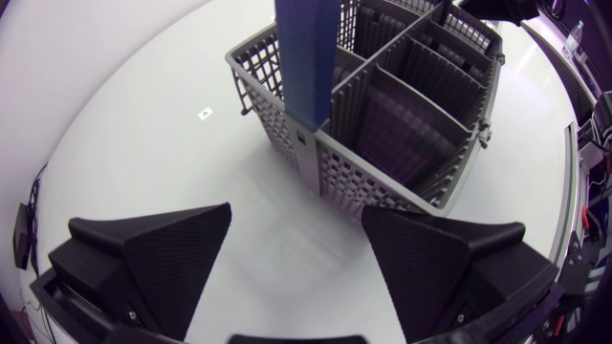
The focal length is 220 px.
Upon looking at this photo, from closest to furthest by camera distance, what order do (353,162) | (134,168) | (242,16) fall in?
(353,162) < (134,168) < (242,16)

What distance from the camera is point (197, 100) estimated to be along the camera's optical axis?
27.0 centimetres

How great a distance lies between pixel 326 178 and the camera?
13.9 centimetres

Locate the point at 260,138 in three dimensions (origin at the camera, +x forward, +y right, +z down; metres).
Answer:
(0.232, -0.039, -0.019)

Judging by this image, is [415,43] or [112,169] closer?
[415,43]

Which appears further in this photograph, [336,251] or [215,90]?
[215,90]

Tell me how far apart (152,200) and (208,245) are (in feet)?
0.632

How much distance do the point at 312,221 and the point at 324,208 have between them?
1.6cm

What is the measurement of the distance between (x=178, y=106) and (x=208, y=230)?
25.4 cm

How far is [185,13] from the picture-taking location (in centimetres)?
42.6

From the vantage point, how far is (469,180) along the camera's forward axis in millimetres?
183

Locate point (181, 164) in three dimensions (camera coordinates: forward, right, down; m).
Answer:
(0.230, -0.136, 0.010)

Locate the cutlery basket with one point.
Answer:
(402, 124)

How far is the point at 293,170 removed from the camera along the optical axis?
0.212 meters

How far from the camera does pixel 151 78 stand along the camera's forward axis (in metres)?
0.316

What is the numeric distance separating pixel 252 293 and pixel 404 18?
11.28 inches

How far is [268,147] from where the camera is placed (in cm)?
22.6

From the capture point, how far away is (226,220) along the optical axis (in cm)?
9.8
